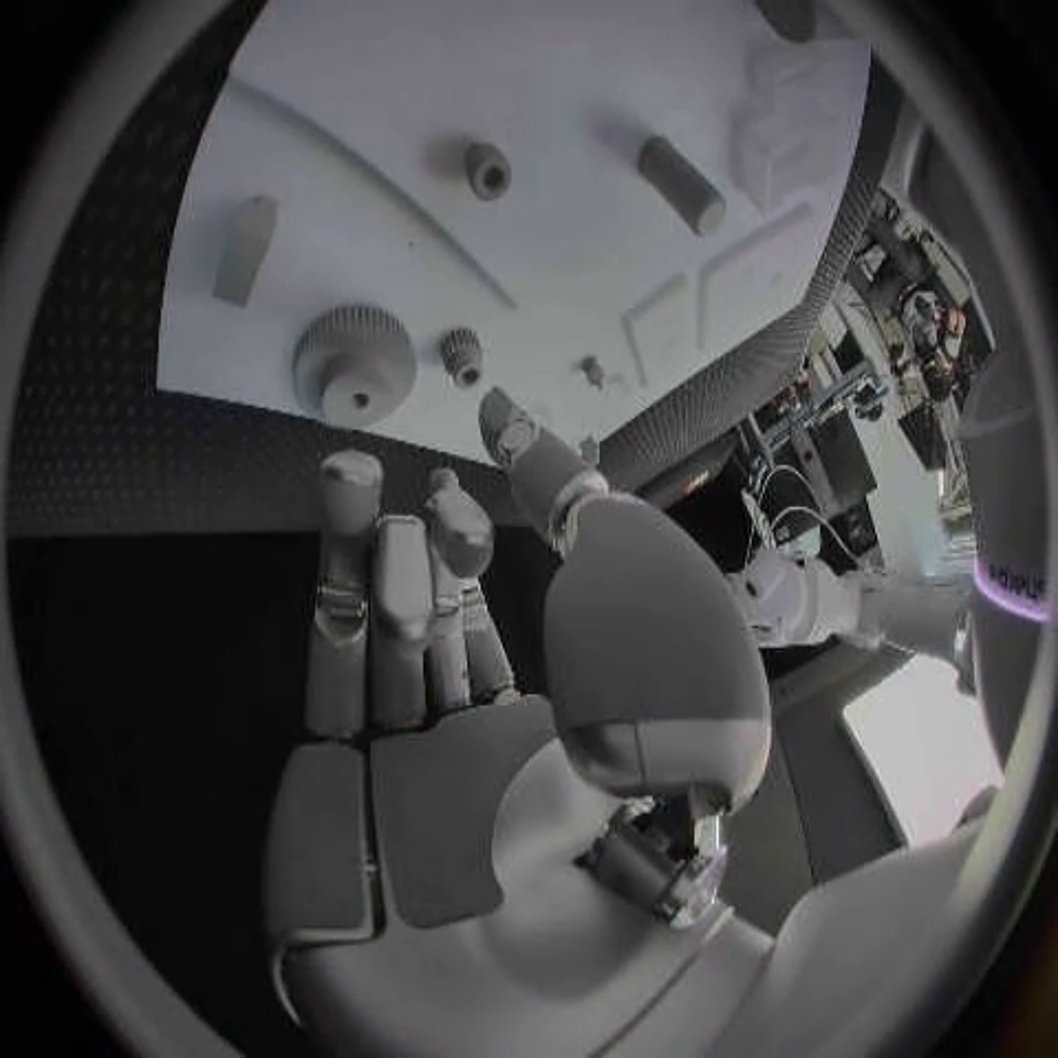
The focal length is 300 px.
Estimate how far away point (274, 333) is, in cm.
9.1
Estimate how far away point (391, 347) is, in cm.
11.6
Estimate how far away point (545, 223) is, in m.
0.10
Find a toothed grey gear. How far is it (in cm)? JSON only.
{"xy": [353, 364], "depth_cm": 11.0}
